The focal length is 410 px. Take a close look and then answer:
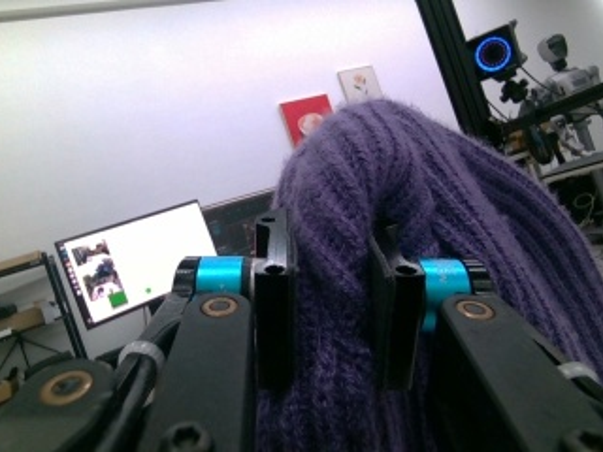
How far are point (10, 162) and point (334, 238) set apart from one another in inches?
130.81

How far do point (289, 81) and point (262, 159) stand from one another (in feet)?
2.495

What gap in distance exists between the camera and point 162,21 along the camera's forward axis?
10.642 feet

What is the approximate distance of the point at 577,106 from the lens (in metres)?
1.175

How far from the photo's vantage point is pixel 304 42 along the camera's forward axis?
3.696 metres

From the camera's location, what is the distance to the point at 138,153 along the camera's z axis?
3032 millimetres

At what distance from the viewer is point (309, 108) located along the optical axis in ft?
11.898

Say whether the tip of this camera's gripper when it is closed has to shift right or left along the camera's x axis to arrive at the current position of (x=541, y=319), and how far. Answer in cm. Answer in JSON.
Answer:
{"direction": "right", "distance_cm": 5.5}

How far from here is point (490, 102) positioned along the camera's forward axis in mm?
1414

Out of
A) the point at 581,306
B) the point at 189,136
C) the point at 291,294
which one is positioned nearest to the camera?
the point at 291,294

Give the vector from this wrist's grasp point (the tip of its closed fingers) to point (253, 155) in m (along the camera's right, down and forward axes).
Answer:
(-0.406, -0.593, 3.268)

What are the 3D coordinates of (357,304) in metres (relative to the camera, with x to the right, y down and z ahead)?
(0.011, 0.016, 0.086)

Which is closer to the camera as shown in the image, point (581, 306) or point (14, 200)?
point (581, 306)

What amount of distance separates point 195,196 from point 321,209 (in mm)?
3190

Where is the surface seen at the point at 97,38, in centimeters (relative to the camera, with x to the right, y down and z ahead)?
(-155.9, -143.0, 302.9)

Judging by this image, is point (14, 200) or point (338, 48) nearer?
point (14, 200)

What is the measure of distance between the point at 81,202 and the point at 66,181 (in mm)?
178

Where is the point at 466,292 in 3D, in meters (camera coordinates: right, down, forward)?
(0.033, 0.013, 0.083)

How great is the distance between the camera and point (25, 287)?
2714 mm

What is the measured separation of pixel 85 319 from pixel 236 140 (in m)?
2.112

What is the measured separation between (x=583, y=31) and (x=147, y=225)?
17.196 feet

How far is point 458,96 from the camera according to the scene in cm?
142.6

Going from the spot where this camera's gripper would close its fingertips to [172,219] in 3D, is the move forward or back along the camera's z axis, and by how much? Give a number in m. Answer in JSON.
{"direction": "forward", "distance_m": 1.676}

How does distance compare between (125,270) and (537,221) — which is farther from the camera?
(125,270)

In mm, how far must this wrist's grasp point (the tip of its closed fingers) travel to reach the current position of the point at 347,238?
26

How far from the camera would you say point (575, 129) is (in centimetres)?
331.1

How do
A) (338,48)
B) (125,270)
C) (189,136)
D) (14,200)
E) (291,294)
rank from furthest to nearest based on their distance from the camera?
(338,48) > (189,136) > (14,200) > (125,270) > (291,294)
